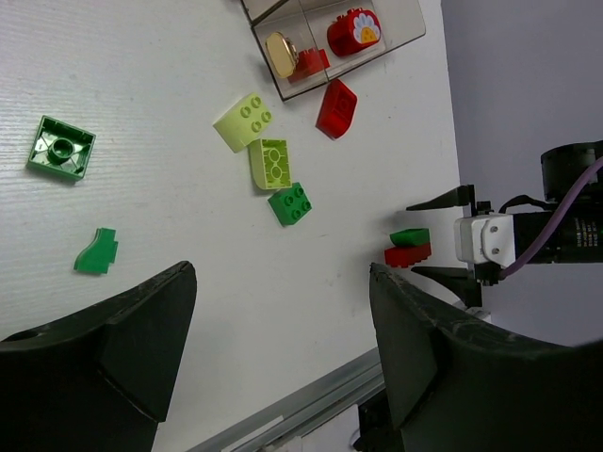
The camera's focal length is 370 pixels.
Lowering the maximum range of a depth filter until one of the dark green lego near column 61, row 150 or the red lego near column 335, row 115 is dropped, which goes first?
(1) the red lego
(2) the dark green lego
1
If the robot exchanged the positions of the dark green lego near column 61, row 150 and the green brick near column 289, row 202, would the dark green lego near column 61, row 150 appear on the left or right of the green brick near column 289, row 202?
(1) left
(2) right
2
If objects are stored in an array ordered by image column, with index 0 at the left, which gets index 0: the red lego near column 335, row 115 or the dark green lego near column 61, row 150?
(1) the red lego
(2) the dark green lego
2
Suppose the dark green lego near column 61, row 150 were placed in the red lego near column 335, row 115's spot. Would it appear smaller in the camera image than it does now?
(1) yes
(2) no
1
